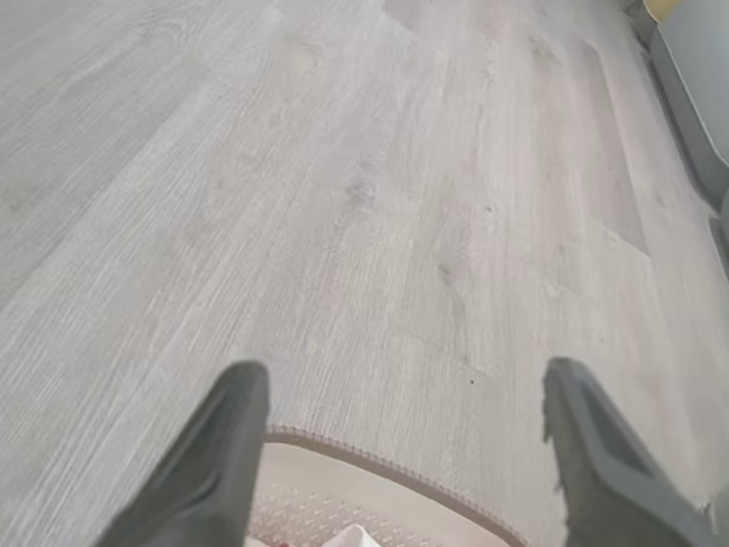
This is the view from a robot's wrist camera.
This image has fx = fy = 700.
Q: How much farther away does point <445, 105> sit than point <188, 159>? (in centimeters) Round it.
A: 53 centimeters
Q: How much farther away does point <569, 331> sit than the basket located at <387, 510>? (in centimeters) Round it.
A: 55 centimeters
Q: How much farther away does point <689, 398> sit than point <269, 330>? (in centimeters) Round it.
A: 38 centimeters
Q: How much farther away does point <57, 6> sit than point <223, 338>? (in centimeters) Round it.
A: 23 centimeters
